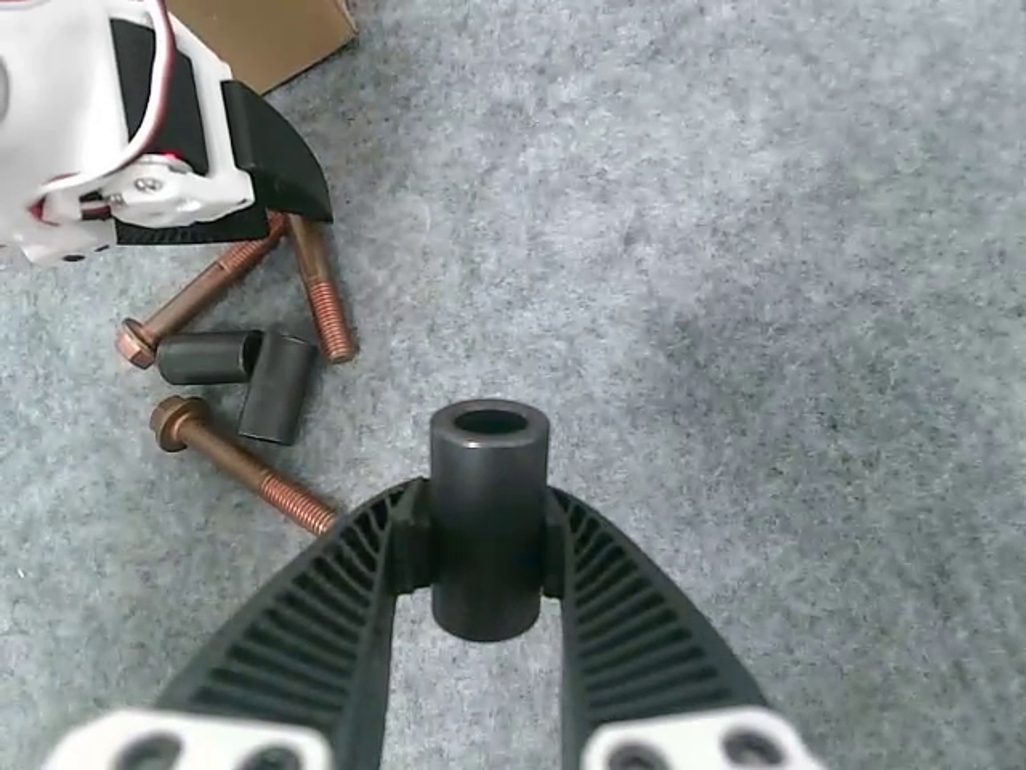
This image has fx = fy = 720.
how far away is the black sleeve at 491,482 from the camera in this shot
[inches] 4.3
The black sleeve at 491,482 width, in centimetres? 1.8
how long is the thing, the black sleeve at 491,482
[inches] 1.6
